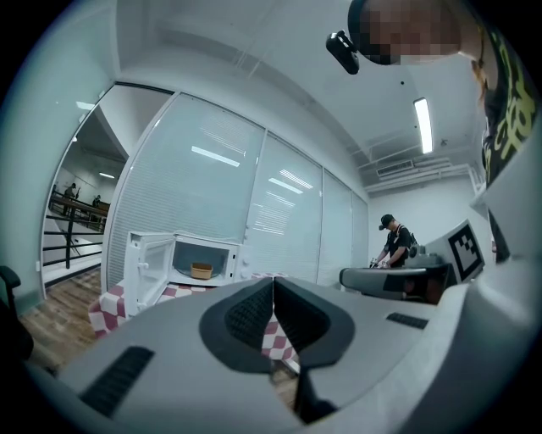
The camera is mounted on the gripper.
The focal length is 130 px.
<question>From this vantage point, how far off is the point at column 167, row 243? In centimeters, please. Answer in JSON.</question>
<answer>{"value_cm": 42.5}</answer>
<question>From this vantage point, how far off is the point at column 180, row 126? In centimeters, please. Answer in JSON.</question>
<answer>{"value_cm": 85.7}</answer>
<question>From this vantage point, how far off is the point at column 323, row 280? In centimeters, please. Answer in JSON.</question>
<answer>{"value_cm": 167.1}</answer>
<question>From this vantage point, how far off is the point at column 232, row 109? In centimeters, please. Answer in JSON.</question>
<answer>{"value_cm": 114.1}</answer>
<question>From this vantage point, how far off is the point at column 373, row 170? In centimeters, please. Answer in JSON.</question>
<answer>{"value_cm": 308.4}</answer>
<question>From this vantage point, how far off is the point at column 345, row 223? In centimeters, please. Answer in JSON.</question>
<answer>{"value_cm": 222.3}</answer>
